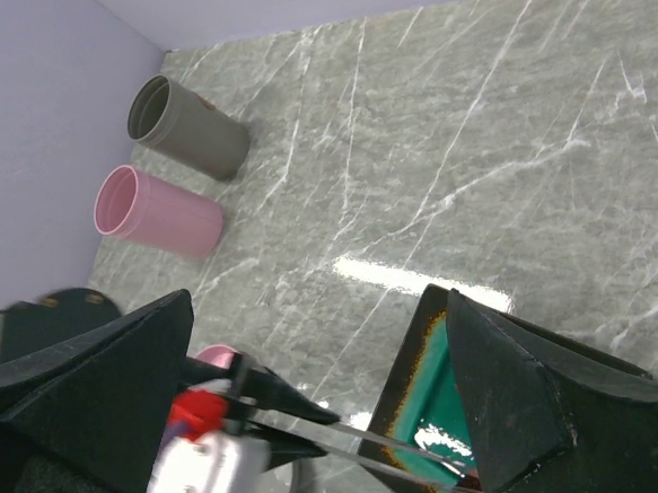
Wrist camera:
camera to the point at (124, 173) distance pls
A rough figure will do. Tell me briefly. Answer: 25 inches, roughly.
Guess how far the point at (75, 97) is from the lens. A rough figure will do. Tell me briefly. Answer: The camera is 35 inches from the point at (75, 97).
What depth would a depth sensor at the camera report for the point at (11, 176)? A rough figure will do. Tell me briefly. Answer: I'd say 32 inches.
